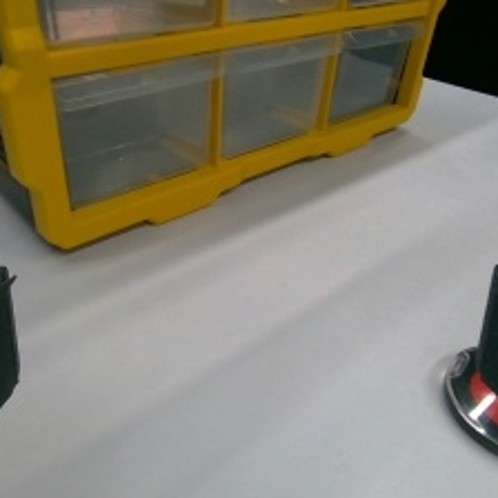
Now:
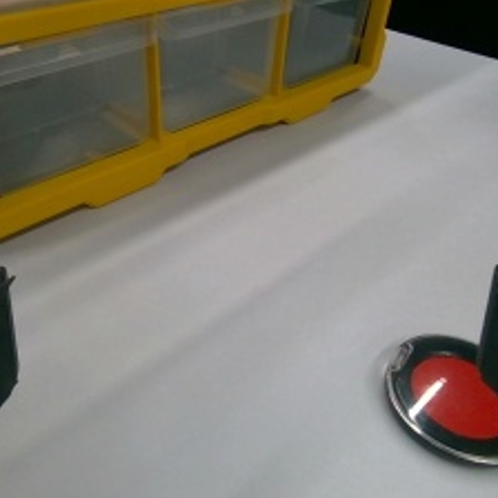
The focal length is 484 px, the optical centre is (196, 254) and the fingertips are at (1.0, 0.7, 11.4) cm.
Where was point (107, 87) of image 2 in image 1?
[166, 118]
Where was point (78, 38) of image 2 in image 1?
[154, 69]
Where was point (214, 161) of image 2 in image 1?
[263, 187]
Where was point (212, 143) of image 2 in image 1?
[263, 170]
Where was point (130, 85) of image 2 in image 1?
[190, 115]
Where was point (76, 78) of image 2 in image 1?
[139, 109]
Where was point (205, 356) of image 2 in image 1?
[267, 360]
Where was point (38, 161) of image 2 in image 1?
[106, 179]
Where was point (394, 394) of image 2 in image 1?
[455, 398]
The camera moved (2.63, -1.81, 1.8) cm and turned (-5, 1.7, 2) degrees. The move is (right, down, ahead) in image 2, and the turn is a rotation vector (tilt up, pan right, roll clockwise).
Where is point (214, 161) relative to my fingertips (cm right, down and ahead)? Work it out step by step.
Same point in image 1: (263, 187)
Lens distortion: small
With the camera's turn undone = (263, 187) rotated by (5, -1.7, -2) degrees = (246, 142)
Shift in x = 246 - 214 = 32 px
Pixels from centre = 246 - 196 = 50 px
Depth = (focal length * move right - pixels from centre * move ahead) / shift = (484 * 2.63 - 50 * 1.8) / 32 = (1272.92 - 90) / 32 = 1182.92 / 32 = 37.0 cm
Right of the camera = (x - centre x) * depth / focal length = (214 - 196) * 37.0 / 484 = 1.4 cm
Down from the camera = (y - centre y) * depth / focal length = (161 - 254) * 37.0 / 484 = -7.1 cm
From the fingertips = (right, down, depth) - fingertips = (1.4, -7.1, 37.0) - (1.0, 0.7, 11.4) = (0.4, -7.8, 25.6) cm
Between the fingers? no
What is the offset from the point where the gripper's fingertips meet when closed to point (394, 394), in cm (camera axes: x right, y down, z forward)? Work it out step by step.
Same point in image 1: (455, 398)
Lens distortion: small
With the camera's turn undone = (455, 398) rotated by (5, -1.7, -2) degrees = (436, 343)
Shift in y = 343 - 394 = -51 px
Pixels from centre = 343 - 254 = 89 px
Depth = (focal length * move down - pixels from centre * move ahead) / shift = (484 * (-1.81) - 89 * 1.8) / (-51) = (-876.04 - 160.2) / (-51) = -1036.24 / (-51) = 20.3 cm
Right of the camera = (x - centre x) * depth / focal length = (394 - 196) * 20.3 / 484 = 8.3 cm
Down from the camera = (y - centre y) * depth / focal length = (394 - 254) * 20.3 / 484 = 5.9 cm
From the fingertips = (right, down, depth) - fingertips = (8.3, 5.9, 20.3) - (1.0, 0.7, 11.4) = (7.3, 5.2, 8.9) cm
Between the fingers? no
